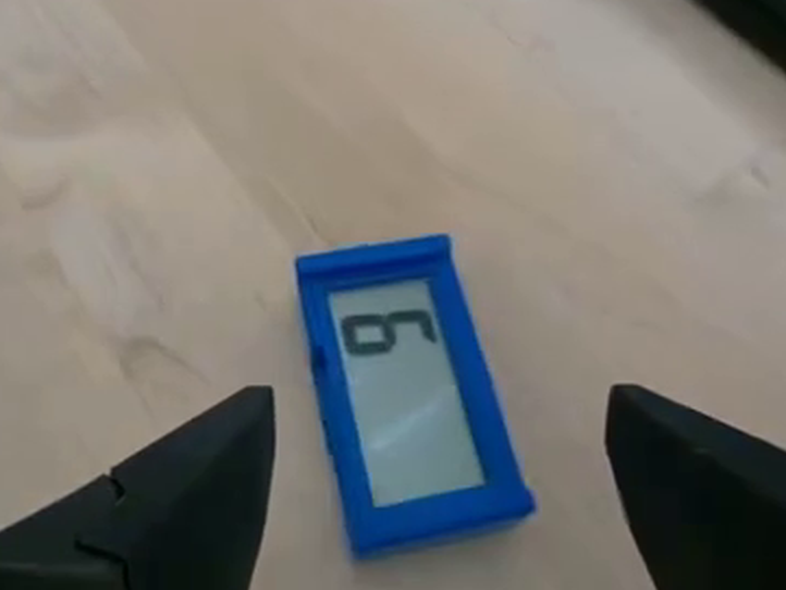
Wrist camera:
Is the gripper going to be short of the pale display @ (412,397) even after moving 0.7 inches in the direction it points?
yep
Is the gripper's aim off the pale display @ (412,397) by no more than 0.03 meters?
yep
